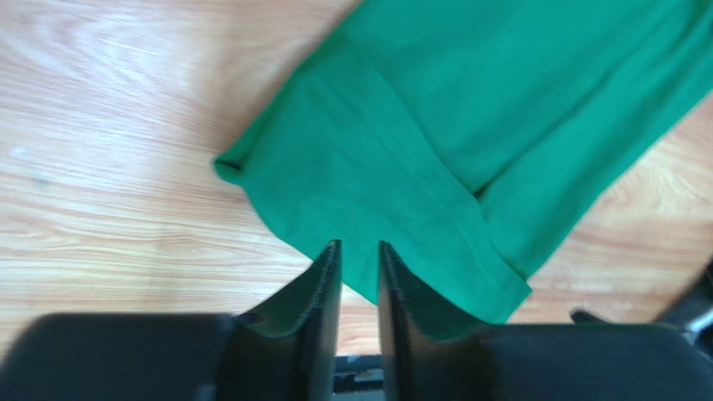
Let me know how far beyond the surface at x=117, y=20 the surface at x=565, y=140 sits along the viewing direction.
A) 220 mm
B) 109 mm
B)

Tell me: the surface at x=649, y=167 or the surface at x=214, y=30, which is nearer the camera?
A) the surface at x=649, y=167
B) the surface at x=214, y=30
B)

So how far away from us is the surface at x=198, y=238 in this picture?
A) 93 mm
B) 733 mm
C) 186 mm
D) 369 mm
C)

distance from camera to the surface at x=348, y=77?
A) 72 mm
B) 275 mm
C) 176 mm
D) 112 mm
C)

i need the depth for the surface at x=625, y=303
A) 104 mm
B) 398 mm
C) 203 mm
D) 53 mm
B)

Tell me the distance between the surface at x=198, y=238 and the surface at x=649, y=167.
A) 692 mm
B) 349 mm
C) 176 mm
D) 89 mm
B)

